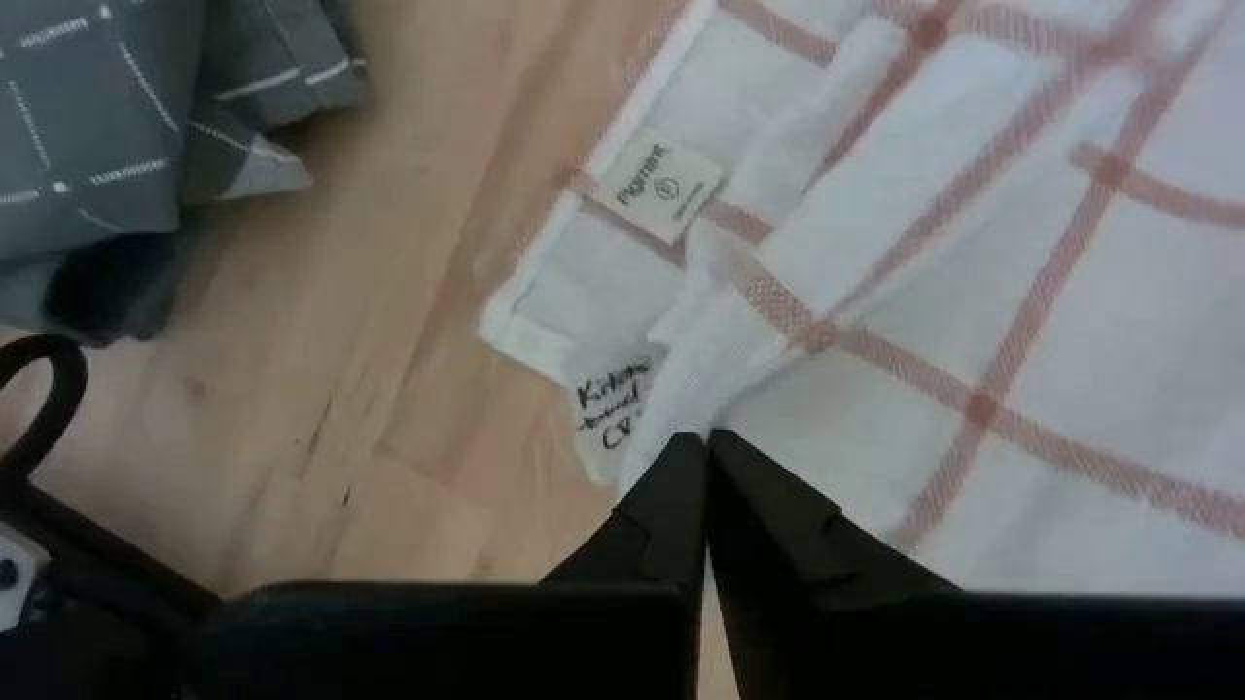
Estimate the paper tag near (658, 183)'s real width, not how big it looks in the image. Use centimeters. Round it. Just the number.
3
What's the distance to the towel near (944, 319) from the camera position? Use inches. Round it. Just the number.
6
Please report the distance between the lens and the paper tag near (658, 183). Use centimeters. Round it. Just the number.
18
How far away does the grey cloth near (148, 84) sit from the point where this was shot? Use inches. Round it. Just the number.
6
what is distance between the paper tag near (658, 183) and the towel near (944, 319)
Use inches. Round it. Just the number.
3
